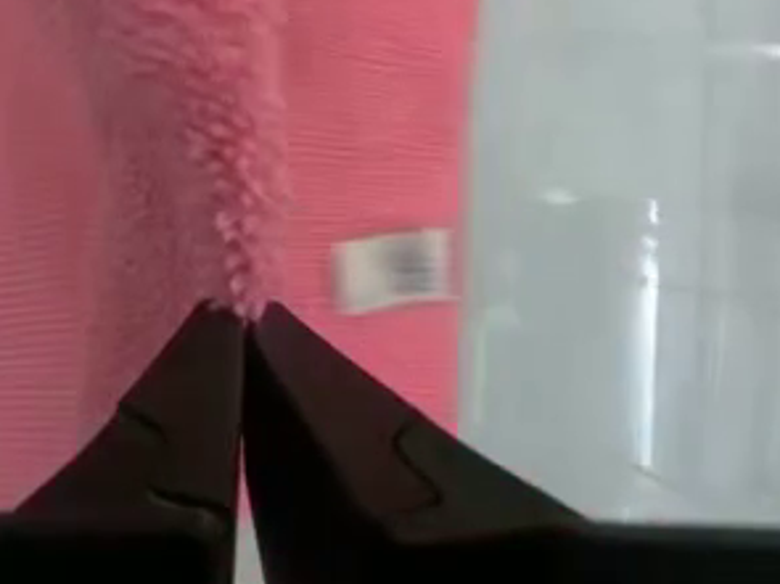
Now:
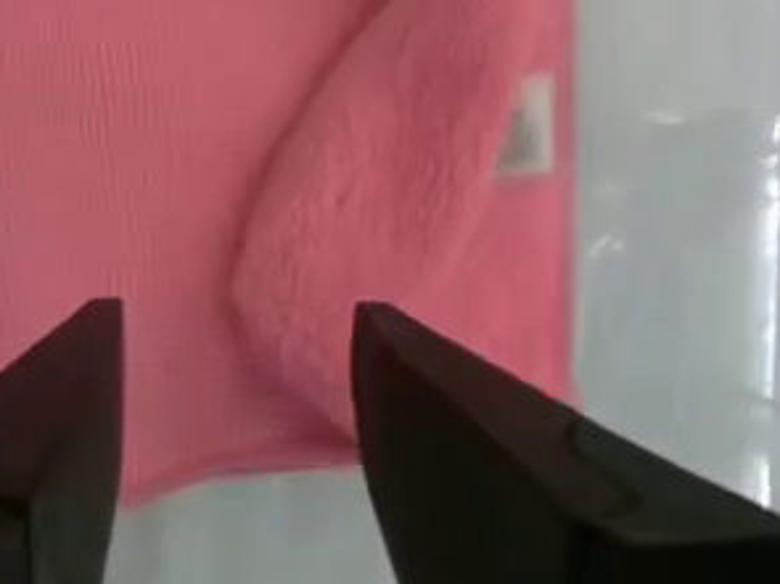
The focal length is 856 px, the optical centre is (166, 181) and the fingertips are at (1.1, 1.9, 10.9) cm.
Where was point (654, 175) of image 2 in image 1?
[546, 253]
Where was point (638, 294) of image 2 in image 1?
[532, 367]
